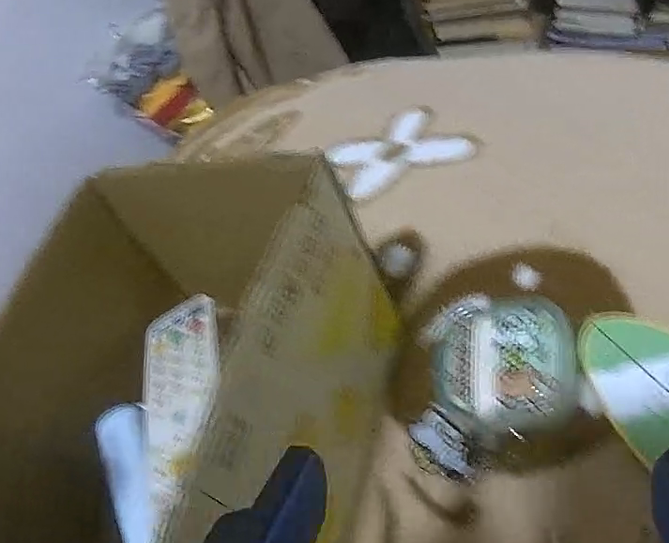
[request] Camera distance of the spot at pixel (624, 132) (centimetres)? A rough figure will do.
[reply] Relative to the camera, the spot at pixel (624, 132) sits at a depth of 30 centimeters.
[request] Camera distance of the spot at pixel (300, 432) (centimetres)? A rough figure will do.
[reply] Relative to the camera, the spot at pixel (300, 432) sits at a depth of 19 centimeters.
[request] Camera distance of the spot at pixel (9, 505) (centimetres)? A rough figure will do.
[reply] Relative to the camera, the spot at pixel (9, 505) sits at a depth of 22 centimeters.
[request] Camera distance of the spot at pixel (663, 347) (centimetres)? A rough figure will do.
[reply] Relative to the camera, the spot at pixel (663, 347) sits at a depth of 20 centimeters.
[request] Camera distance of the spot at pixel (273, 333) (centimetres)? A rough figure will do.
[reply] Relative to the camera, the spot at pixel (273, 333) sits at a depth of 18 centimeters.
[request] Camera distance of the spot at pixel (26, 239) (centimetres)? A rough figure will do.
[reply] Relative to the camera, the spot at pixel (26, 239) sits at a depth of 112 centimeters.
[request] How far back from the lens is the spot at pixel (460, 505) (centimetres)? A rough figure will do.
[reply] The distance from the camera to the spot at pixel (460, 505) is 21 centimeters.
